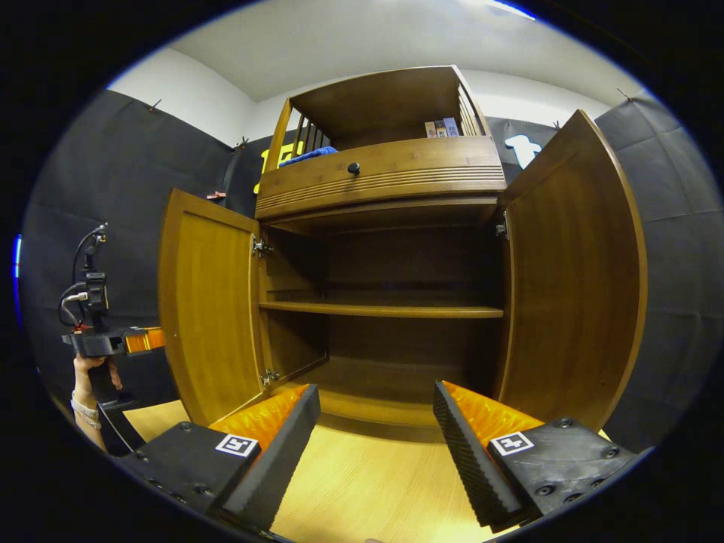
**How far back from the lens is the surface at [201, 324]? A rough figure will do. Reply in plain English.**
The z-distance from the camera to the surface at [201, 324] is 16 in.

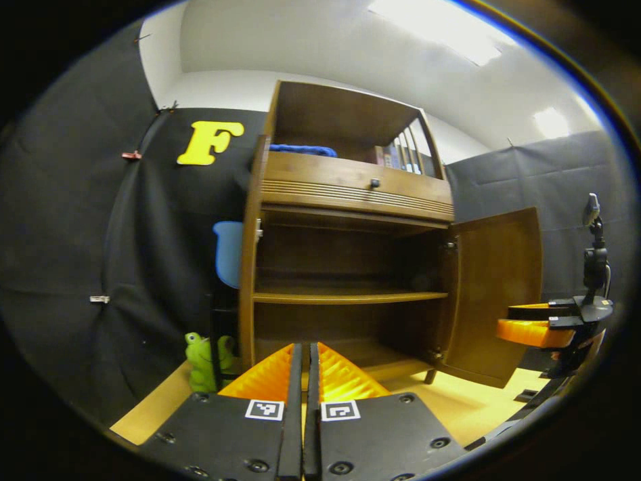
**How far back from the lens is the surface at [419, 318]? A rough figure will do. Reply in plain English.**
The z-distance from the camera to the surface at [419, 318] is 25 in.

